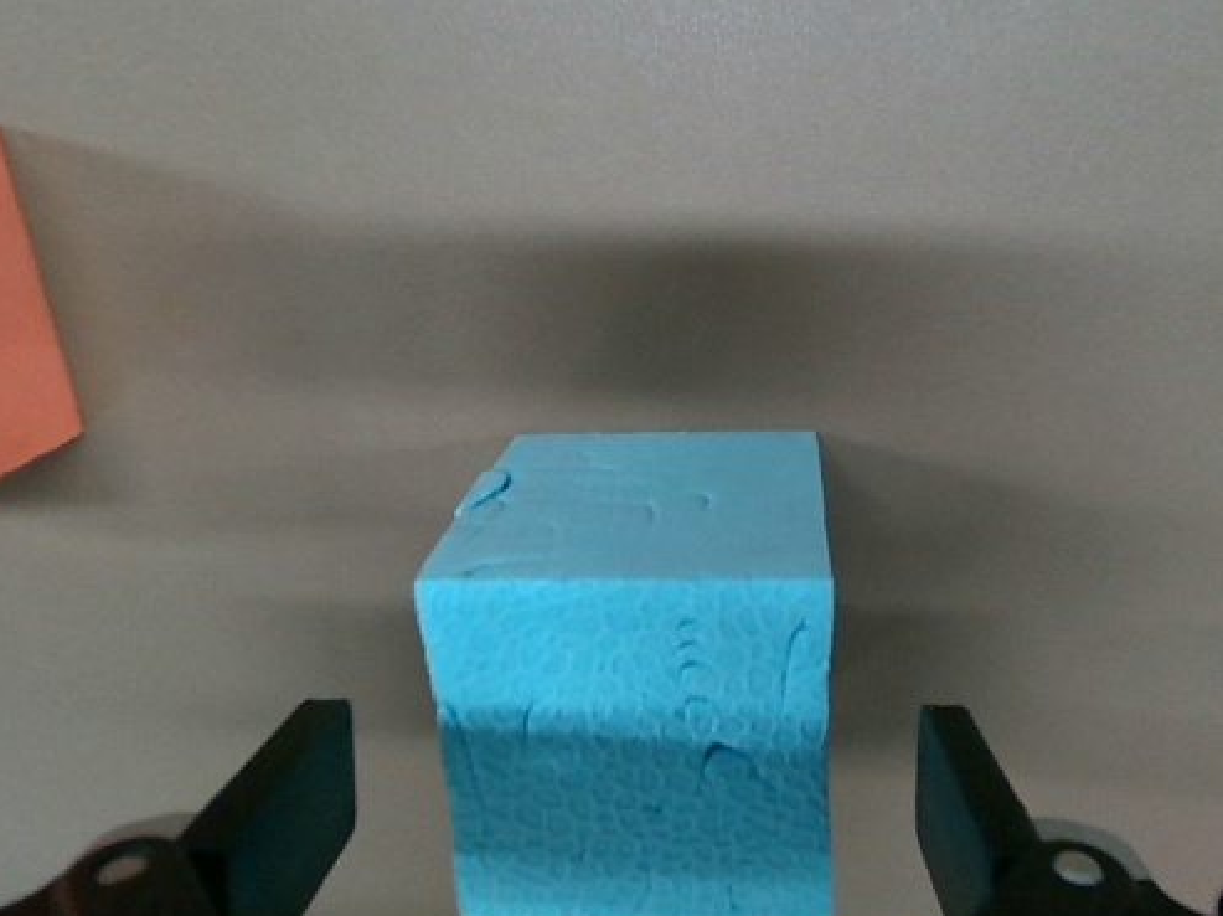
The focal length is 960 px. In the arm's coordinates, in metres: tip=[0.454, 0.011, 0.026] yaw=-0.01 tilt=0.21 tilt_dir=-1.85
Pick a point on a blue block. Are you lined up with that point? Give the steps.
Blue block: pixel (628, 594)
Going straight down, the gripper lands at: (639, 727)
Error right in the image ≈ 0.004 m
Error up in the image ≈ 0.040 m
Image right, in the arm's axes = (cos(yaw), sin(yaw)) = (cos(-0.01), sin(-0.01)) = (1.000, -0.010)
Image up, in the arm's axes = (-sin(yaw), cos(yaw)) = (0.010, 1.000)
Move = error right × image right + error up × image up = 0.004 × (1.000, -0.010) + 0.040 × (0.010, 1.000) = (0.004, 0.040) m
New position = tip + move = (0.454, 0.011) + (0.004, 0.040) = (0.458, 0.051) m
Length of the move = √(0.004² + 0.040²) = 0.040 m
Lined up (within 0.02 m)? 0.040 ≥ 0.02, so no
